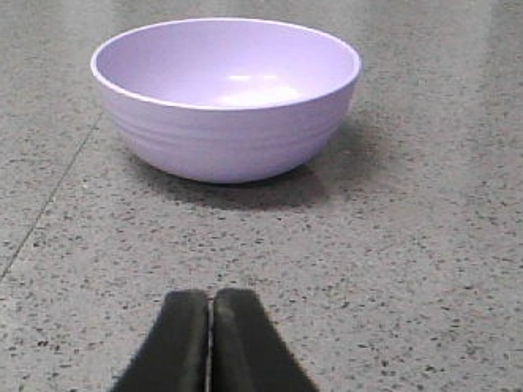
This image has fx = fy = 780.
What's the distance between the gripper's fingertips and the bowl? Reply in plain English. The gap is 33 cm.
